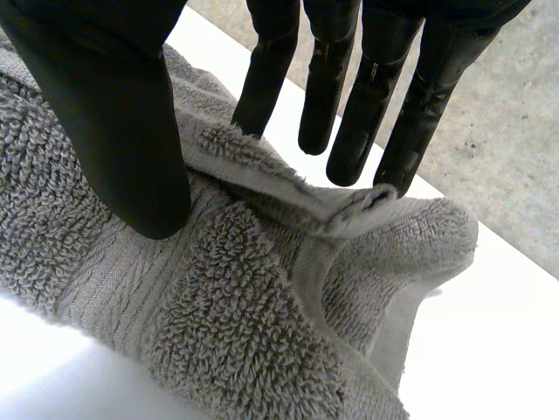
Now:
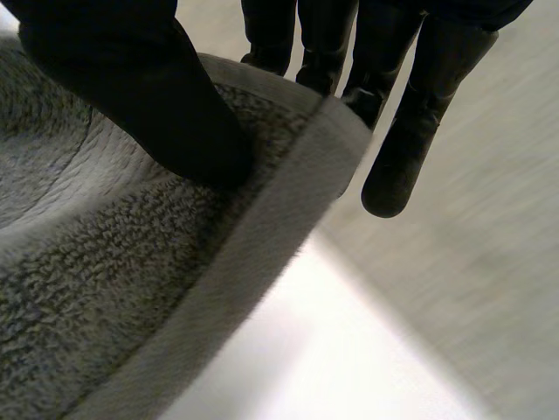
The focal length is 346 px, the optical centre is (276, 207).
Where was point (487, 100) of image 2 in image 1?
out of view
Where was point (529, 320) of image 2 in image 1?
out of view
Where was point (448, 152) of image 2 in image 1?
out of view
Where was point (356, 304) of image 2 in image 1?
[496, 246]
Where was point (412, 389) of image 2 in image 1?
out of view
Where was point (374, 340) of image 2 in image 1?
[529, 283]
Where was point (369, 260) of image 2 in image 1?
[501, 197]
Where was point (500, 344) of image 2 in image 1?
out of view
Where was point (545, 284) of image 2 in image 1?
out of view
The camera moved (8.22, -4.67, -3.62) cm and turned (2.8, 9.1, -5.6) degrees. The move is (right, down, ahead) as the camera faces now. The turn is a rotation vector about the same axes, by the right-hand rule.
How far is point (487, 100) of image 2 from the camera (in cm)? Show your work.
Match in image 1: out of view, so can't triangulate
Depth by eye ≈ 46.2 cm
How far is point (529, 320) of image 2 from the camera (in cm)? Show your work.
Match in image 1: out of view, so can't triangulate
Depth by eye ≈ 45.2 cm
